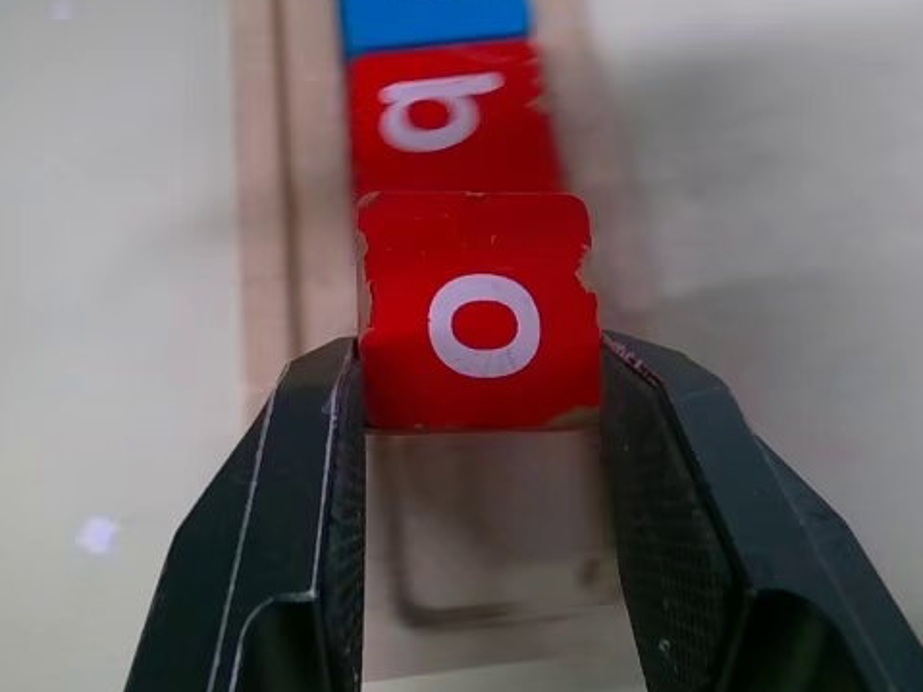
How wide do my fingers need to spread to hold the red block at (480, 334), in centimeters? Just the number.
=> 2.9
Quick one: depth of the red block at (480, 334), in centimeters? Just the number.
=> 9.7
